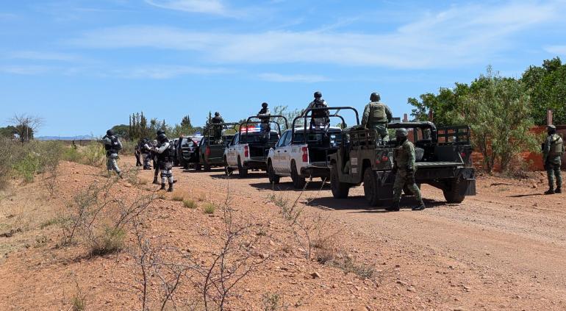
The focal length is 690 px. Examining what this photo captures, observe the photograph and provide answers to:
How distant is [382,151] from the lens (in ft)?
45.4

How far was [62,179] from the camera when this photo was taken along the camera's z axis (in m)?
20.2

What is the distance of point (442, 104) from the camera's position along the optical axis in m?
35.3

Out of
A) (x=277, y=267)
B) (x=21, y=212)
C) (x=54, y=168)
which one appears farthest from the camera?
(x=54, y=168)

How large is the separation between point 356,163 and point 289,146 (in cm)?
469

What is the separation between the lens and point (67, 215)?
1280cm

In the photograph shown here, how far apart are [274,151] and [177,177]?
651 centimetres

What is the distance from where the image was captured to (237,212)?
1305 centimetres

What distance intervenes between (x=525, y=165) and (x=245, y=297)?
17527mm

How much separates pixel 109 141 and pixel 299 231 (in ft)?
43.9

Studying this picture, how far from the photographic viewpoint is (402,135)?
1330cm

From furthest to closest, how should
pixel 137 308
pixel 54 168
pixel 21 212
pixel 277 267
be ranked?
pixel 54 168 → pixel 21 212 → pixel 277 267 → pixel 137 308

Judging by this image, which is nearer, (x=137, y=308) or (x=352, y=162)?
(x=137, y=308)

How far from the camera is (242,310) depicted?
6.32 m

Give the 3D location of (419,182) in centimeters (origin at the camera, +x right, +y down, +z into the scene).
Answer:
(282, 56, 1417)

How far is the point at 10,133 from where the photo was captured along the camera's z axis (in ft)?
119

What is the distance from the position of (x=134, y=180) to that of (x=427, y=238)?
10.7m

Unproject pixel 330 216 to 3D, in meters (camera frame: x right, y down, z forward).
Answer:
(0.89, 1.15, 12.90)

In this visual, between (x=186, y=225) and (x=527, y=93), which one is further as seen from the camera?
(x=527, y=93)

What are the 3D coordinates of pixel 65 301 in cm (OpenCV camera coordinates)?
(-221, 149, 697)

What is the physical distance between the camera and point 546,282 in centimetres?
743

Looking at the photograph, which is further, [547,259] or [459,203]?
[459,203]

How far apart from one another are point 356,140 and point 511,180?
25.6 feet
